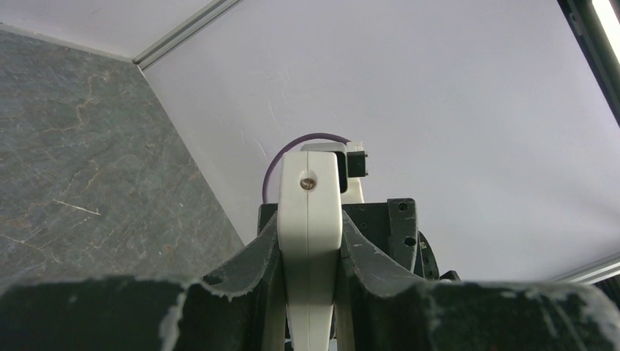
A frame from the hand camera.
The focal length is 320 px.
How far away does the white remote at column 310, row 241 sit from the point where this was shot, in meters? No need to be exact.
Roughly 0.10 meters.
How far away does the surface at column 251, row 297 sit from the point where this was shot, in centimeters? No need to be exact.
Around 6 centimeters.
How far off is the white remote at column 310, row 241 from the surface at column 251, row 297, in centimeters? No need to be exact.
The distance is about 4 centimeters.
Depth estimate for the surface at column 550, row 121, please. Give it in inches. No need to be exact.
It's roughly 29 inches from the lens.
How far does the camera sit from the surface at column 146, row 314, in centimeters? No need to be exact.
Roughly 3 centimeters from the viewpoint.
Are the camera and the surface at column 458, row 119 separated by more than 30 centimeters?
yes
